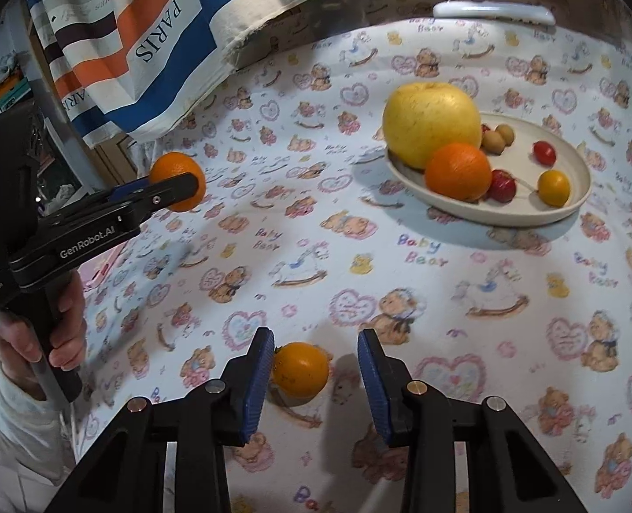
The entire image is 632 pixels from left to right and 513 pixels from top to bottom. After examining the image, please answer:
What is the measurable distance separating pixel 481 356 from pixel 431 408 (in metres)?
0.066

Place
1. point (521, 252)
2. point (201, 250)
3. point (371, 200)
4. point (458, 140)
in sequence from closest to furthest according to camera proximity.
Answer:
point (521, 252), point (458, 140), point (371, 200), point (201, 250)

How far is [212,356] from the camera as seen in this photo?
0.167 m

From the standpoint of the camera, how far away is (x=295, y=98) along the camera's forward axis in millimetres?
323

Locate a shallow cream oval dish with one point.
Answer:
[578,199]

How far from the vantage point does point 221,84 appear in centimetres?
35.0

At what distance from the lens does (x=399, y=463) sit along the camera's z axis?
0.294 feet

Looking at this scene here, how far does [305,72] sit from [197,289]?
28.8 centimetres

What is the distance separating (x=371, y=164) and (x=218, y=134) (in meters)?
0.292

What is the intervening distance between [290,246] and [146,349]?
0.515ft

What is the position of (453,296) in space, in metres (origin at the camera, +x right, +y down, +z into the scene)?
(0.079, 0.022, 0.139)

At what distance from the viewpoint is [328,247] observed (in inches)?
8.03

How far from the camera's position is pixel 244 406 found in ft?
0.226

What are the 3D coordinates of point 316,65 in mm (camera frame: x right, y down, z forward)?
(1, -238, 276)

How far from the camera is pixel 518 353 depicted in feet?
0.333

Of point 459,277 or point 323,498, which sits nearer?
point 323,498

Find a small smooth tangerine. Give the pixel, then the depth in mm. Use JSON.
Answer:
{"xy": [301, 368], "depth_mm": 110}

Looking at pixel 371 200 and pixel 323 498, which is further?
pixel 371 200

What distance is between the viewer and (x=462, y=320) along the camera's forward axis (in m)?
0.127
